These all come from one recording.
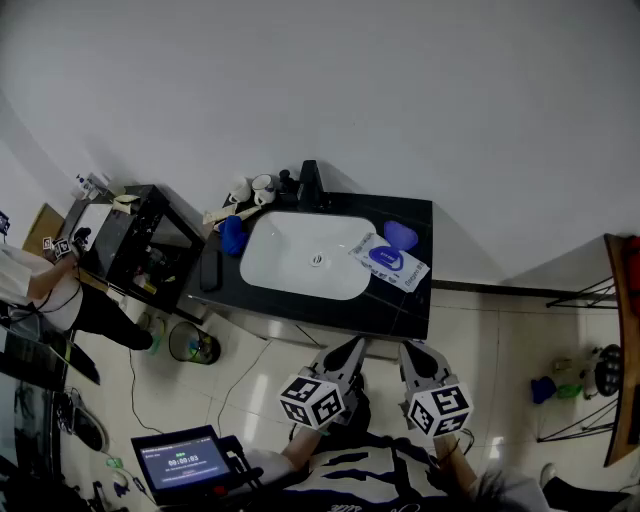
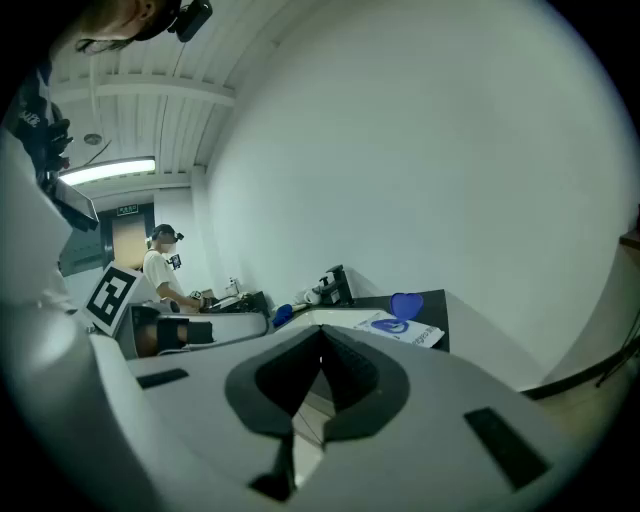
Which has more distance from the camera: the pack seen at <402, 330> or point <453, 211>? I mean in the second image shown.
Point <453, 211>.
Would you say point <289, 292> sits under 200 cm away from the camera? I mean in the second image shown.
Yes.
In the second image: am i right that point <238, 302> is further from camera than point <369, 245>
Yes.
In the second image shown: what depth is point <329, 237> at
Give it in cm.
Approximately 73.0 cm.
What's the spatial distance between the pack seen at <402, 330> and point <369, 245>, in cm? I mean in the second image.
Approximately 37.3 cm.
